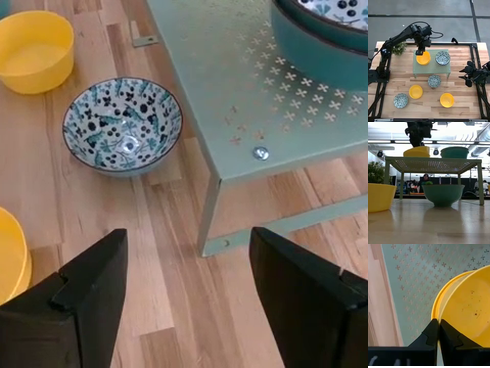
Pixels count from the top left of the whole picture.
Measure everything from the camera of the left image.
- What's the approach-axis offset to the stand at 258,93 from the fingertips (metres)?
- 0.132 metres.
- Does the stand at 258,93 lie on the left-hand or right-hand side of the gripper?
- Right.
